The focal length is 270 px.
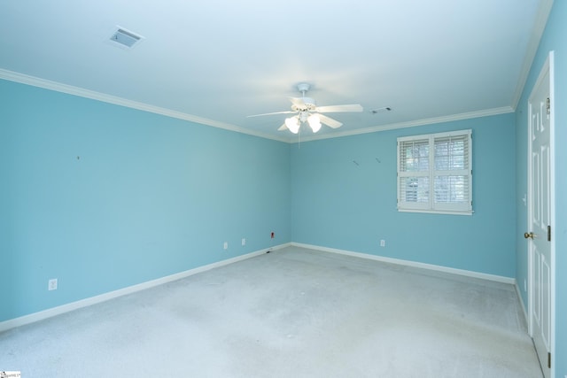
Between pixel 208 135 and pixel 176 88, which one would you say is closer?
pixel 176 88

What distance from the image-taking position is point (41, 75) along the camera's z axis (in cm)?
276

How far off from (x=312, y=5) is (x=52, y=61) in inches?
93.5

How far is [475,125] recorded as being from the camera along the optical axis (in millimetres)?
4098

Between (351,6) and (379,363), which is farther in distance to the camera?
(379,363)

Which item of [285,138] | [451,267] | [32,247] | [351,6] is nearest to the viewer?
[351,6]

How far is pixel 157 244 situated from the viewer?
3.87 m

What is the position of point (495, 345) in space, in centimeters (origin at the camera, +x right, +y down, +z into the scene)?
(180, 133, 233)

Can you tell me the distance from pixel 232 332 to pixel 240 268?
6.55 feet

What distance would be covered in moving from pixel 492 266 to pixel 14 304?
19.1 ft

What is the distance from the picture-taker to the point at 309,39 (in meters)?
2.10

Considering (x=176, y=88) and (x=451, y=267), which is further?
(x=451, y=267)

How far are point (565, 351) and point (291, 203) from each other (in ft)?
16.6

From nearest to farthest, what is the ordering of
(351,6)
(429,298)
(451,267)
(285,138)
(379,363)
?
(351,6) → (379,363) → (429,298) → (451,267) → (285,138)

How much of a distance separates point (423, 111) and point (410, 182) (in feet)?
4.03

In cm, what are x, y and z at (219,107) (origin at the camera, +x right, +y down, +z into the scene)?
(-90, -114, 383)

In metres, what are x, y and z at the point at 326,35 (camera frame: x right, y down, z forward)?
(0.32, -1.14, 2.05)

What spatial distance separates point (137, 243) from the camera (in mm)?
3650

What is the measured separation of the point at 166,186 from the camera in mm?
3986

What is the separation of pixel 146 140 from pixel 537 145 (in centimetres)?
423

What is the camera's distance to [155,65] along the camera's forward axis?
2.53 m

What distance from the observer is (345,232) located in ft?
17.9

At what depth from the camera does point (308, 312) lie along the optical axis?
2973mm
